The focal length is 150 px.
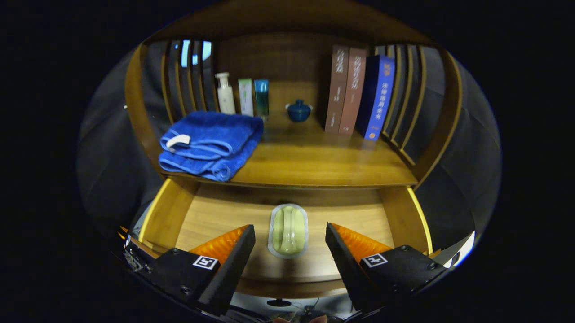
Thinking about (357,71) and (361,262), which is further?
(357,71)

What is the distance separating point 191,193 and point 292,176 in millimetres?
274

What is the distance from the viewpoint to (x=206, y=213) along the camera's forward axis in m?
0.289

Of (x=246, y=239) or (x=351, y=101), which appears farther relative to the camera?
(x=351, y=101)

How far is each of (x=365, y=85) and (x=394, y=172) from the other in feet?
0.866

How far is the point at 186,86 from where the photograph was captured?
24.9 centimetres

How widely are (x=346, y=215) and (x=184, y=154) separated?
350mm

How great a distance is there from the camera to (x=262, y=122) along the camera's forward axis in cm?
30.9

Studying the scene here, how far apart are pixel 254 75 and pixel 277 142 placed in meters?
0.304

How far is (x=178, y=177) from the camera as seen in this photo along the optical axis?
25.7cm

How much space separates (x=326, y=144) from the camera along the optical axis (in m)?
0.317

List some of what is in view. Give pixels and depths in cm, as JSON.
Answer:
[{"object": "countertop", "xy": [314, 162], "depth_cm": 26.5}]

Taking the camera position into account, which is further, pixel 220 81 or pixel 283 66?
pixel 283 66

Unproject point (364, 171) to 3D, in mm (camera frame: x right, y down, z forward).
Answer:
(136, 7, 247)

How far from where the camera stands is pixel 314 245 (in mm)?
247

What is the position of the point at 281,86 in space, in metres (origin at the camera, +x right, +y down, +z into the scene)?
(-0.030, -0.303, 0.412)

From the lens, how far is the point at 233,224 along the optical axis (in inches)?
10.88

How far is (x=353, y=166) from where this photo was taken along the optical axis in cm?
25.7
